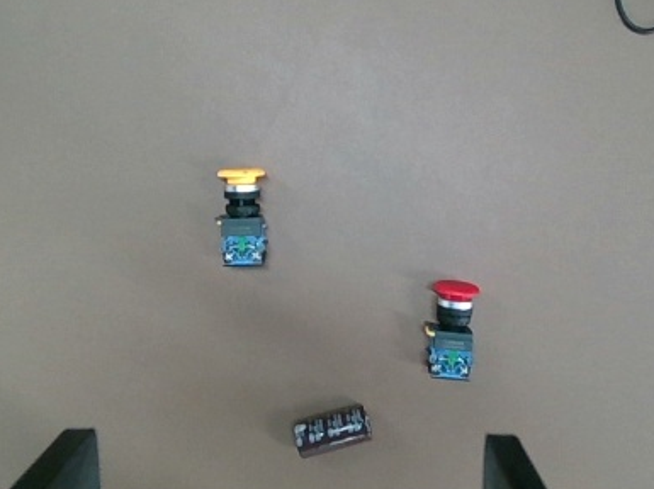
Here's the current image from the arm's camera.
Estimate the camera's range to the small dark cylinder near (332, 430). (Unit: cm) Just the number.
55.0
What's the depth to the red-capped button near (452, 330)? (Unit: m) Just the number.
0.541
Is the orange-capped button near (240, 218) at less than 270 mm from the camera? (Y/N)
N
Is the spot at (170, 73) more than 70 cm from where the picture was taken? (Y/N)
N
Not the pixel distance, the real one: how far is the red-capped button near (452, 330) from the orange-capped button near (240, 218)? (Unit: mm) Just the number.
196
